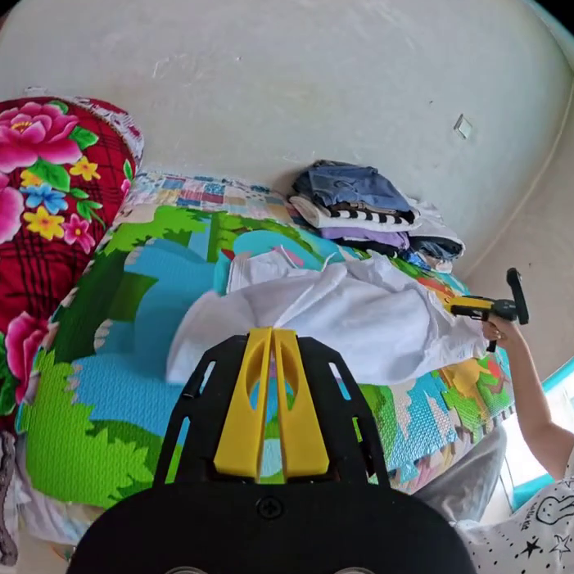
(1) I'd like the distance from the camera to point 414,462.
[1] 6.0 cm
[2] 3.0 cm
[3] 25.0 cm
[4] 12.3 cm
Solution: [3]
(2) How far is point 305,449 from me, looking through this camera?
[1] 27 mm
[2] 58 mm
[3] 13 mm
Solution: [2]
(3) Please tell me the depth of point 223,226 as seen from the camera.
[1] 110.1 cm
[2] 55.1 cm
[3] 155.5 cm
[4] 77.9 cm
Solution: [2]
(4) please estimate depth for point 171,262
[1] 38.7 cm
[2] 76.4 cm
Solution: [1]
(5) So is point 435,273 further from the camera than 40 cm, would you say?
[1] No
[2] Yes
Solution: [2]
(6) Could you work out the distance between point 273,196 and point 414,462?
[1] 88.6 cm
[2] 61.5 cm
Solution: [1]
